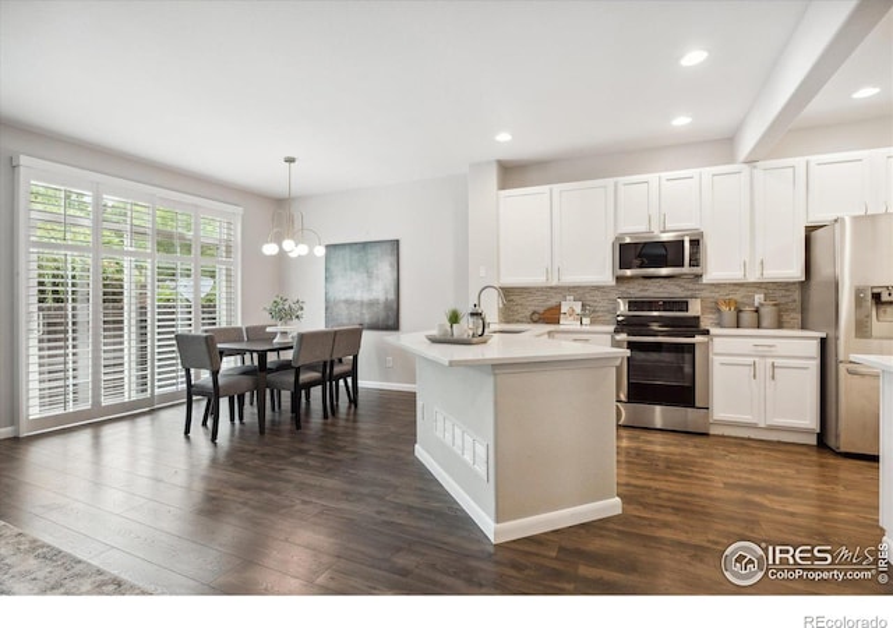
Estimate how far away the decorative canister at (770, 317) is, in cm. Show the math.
Endpoints: (768, 301), (768, 329)
Physical size ~ 25.7 cm
Size in pixels = 329 - 301 = 28 px
Focal length ~ 430 px
Distance = focal length * physical size / size in pixels = 430 * 25.7 / 28 = 394.7 cm
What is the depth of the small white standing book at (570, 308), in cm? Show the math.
Endpoints: (570, 295), (570, 325)
Physical size ~ 32.2 cm
Size in pixels = 325 - 295 = 30 px
Distance = focal length * physical size / size in pixels = 430 * 32.2 / 30 = 461.5 cm
